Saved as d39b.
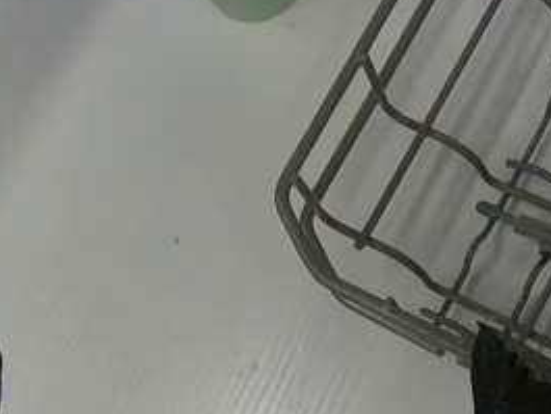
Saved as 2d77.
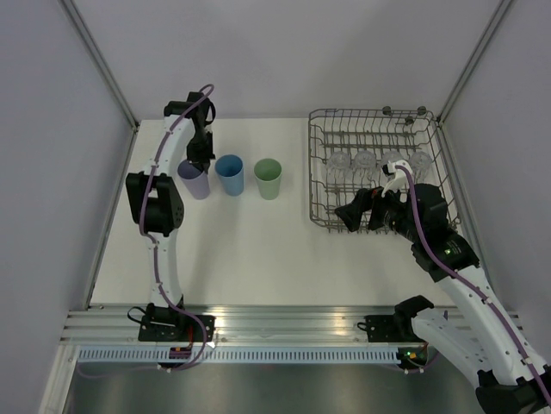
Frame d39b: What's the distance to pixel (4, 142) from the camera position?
Approximately 50.2 cm.
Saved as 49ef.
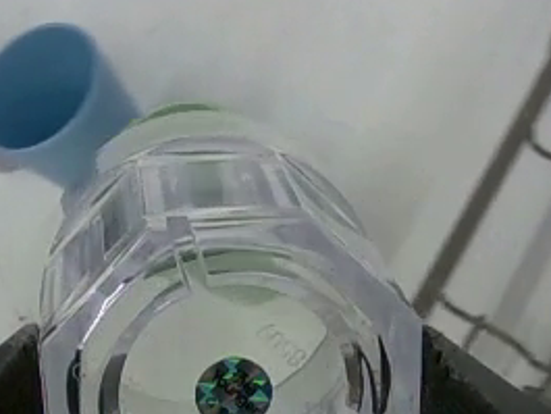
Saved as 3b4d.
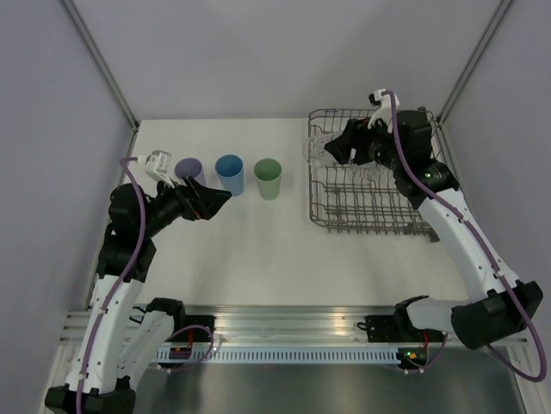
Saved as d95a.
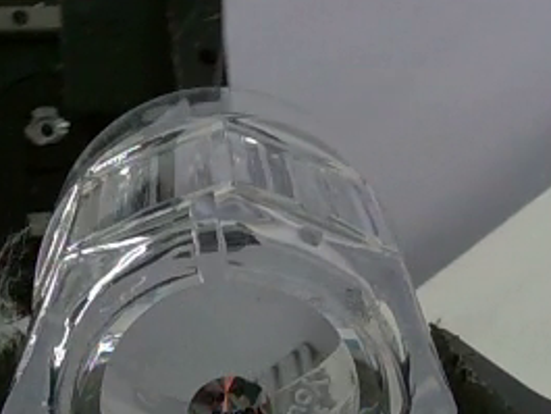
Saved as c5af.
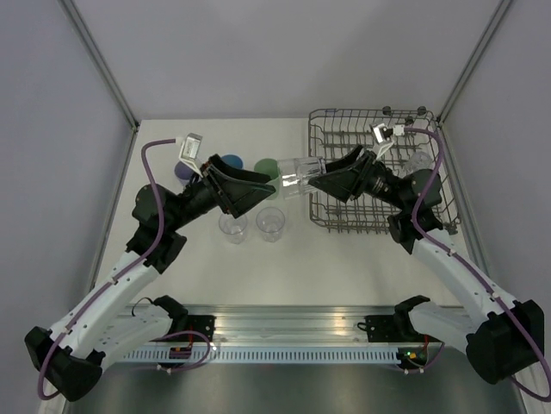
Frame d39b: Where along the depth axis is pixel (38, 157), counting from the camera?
Depth: 49.0 cm.
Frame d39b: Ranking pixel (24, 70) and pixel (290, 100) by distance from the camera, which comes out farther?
Pixel (24, 70).
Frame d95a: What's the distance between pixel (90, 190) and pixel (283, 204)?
Best guess: 3.8 cm.
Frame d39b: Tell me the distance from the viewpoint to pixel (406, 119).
Its depth is about 38.1 cm.
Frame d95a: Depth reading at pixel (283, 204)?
Its depth is about 12.2 cm.
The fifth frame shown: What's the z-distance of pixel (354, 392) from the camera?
About 11.5 cm from the camera.
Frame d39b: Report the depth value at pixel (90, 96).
Approximately 49.2 cm.
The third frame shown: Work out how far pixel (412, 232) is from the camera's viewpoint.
Depth: 49.5 cm.
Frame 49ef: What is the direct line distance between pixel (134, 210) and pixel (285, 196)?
2.7 cm or so.
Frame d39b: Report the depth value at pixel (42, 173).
Roughly 48.5 cm from the viewpoint.
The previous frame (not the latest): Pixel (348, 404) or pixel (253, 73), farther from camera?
My answer is pixel (253, 73).
